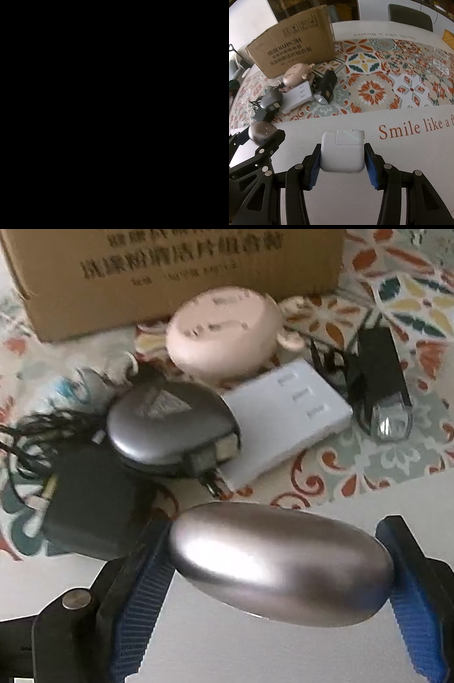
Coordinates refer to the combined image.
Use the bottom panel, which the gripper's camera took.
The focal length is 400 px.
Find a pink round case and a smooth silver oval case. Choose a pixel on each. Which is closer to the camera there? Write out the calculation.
Pink round case: pixel (226, 334), depth ≈ 21.7 cm
Smooth silver oval case: pixel (283, 568), depth ≈ 9.2 cm
Comparison: 9.2 < 21.7
Closer to the camera: smooth silver oval case
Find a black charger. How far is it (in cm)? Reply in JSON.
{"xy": [92, 509], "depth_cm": 15.9}
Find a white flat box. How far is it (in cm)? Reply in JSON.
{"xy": [286, 422], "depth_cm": 20.4}
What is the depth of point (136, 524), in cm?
16.4
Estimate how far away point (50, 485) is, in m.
0.197
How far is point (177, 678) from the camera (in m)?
0.143
